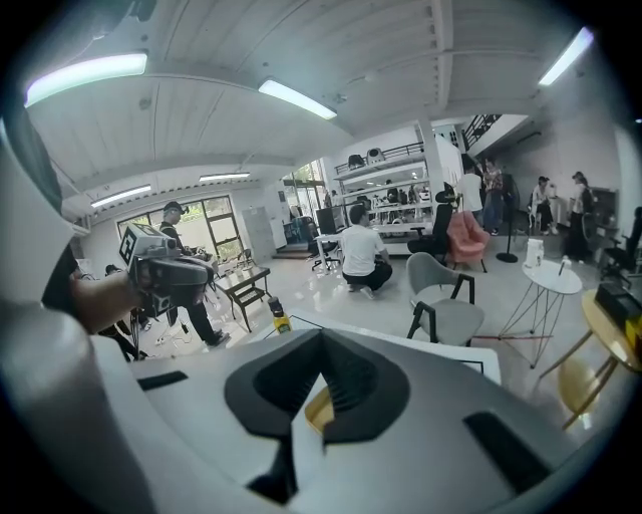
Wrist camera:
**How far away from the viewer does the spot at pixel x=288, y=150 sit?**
10.7 feet

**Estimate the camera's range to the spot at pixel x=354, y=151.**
19.7 feet

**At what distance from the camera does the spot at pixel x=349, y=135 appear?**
8.9 feet

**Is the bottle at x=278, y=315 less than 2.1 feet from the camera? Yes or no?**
yes

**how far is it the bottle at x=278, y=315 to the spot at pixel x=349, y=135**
12.0 feet

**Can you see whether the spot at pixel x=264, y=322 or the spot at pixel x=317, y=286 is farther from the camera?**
the spot at pixel x=317, y=286

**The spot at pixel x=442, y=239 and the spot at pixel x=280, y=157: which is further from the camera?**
the spot at pixel x=280, y=157

